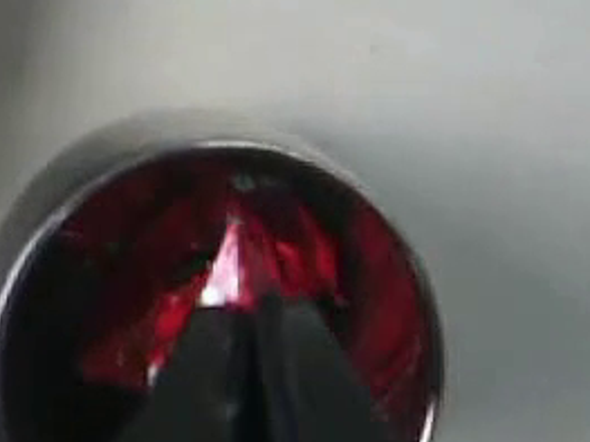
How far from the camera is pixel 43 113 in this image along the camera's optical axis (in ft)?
0.740

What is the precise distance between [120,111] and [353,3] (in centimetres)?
5.5

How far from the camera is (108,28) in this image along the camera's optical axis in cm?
22.7

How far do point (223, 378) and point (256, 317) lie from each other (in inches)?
0.60

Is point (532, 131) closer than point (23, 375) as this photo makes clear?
No

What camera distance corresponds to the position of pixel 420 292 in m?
0.171

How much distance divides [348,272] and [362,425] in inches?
3.65

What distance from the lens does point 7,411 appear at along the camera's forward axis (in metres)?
0.159

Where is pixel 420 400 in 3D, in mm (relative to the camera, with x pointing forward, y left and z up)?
(171, -19, -26)

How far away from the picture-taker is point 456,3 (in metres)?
0.241

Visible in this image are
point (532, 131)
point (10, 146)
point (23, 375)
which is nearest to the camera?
point (23, 375)

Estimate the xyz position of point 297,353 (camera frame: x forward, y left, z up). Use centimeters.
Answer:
(10.4, 0.0, -1.2)

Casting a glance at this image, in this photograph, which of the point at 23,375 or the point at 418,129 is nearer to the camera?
the point at 23,375

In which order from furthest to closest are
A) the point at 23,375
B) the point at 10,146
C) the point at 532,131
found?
the point at 532,131 > the point at 10,146 > the point at 23,375

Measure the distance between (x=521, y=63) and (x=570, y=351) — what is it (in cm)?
6.4

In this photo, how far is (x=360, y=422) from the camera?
93 mm

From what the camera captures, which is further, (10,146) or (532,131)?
(532,131)

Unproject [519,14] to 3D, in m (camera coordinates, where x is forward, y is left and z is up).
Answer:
(0.244, -0.050, 0.046)

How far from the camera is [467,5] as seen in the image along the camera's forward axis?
0.242 meters

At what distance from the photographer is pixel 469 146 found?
24.4 centimetres

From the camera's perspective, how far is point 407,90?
0.789 feet

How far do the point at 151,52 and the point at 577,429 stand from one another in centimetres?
12.5

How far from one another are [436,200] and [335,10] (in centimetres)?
4.7
